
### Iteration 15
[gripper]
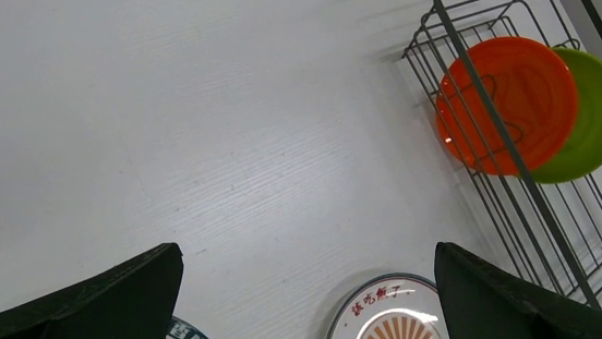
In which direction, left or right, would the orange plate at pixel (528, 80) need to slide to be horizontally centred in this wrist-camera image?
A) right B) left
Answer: B) left

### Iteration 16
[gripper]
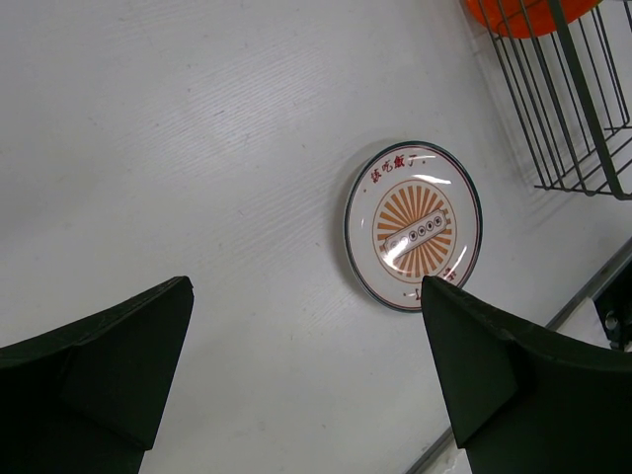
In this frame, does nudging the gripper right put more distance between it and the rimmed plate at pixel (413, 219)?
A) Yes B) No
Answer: B) No
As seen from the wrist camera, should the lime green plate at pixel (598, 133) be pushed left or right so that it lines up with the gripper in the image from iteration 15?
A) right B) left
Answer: B) left
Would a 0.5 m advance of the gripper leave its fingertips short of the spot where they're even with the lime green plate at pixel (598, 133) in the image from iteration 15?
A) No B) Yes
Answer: A) No
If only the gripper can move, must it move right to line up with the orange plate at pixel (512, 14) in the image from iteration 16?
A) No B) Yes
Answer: B) Yes
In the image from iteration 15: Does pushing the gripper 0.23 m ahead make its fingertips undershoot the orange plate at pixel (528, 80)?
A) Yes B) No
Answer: A) Yes
